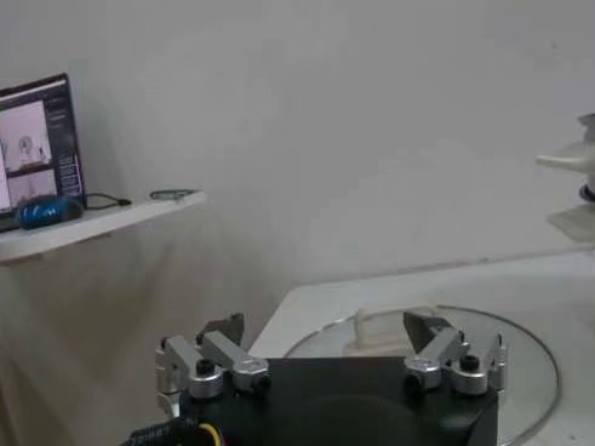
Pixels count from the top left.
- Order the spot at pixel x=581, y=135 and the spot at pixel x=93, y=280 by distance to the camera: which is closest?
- the spot at pixel x=581, y=135
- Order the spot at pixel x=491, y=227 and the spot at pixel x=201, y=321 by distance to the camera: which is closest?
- the spot at pixel x=491, y=227
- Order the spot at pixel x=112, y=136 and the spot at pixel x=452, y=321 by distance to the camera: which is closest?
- the spot at pixel x=452, y=321
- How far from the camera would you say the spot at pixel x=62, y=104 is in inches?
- 28.7 in
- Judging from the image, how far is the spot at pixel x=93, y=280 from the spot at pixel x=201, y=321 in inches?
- 10.6 in
